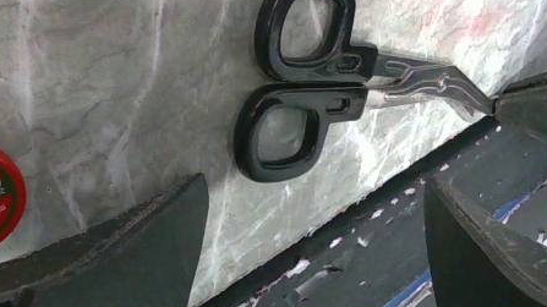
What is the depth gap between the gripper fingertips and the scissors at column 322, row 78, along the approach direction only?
Roughly 3.3cm.

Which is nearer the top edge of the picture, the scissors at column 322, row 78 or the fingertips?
The scissors at column 322, row 78.

